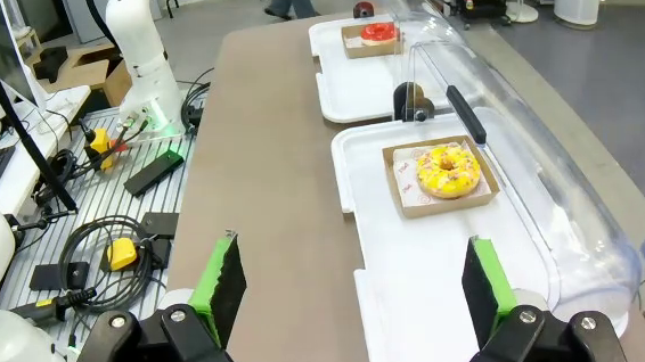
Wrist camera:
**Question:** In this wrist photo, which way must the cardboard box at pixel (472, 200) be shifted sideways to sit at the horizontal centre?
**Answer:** Left

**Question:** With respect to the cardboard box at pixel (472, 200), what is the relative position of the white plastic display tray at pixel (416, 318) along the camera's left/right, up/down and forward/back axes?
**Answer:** Left 96 mm, down 118 mm and back 111 mm

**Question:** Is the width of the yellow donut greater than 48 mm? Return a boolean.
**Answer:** True

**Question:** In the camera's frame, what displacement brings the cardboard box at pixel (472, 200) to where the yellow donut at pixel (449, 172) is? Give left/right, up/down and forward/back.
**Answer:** Left 26 mm, up 38 mm and forward 28 mm

